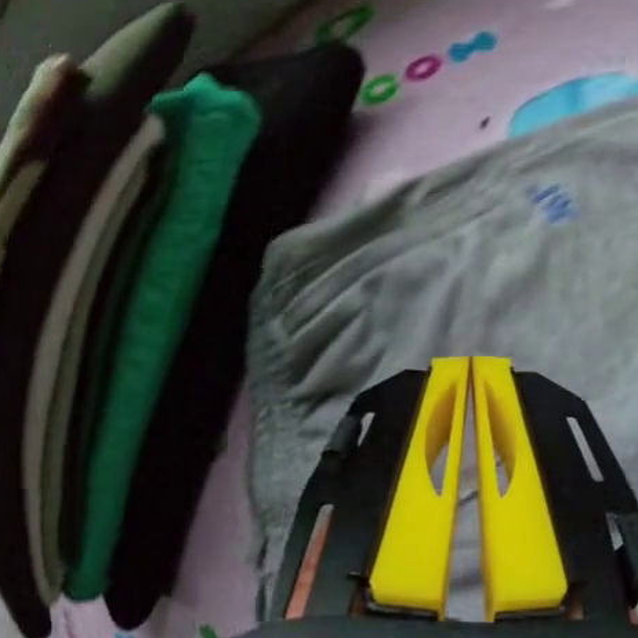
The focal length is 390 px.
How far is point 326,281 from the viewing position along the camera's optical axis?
278 mm

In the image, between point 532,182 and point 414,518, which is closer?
point 414,518

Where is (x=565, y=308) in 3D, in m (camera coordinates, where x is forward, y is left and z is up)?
(0.187, -0.135, 0.009)

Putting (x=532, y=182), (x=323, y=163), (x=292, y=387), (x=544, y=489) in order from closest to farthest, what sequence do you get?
1. (x=544, y=489)
2. (x=532, y=182)
3. (x=292, y=387)
4. (x=323, y=163)

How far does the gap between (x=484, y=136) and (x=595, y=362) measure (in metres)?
0.23

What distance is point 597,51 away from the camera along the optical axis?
25.2 cm

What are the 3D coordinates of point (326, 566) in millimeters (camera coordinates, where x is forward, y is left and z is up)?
(64, 1, -45)

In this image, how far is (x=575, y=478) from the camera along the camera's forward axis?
6.5cm

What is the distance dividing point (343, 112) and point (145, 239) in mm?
213

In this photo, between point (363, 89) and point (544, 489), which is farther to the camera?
point (363, 89)

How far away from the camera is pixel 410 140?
1.137ft

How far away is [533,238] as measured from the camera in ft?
0.69

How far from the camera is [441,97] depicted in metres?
0.34

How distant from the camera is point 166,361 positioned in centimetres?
33.5

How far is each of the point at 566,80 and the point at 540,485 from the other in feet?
1.18

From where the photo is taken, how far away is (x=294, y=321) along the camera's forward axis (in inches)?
11.38

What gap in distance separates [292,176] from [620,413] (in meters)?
0.33

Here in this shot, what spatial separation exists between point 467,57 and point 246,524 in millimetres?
492

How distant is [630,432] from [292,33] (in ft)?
2.24

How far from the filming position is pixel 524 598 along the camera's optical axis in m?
0.05

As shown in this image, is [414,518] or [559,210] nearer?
[414,518]

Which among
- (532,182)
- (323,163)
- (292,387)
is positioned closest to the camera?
(532,182)

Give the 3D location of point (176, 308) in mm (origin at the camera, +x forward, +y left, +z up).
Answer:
(327, 120, 10)
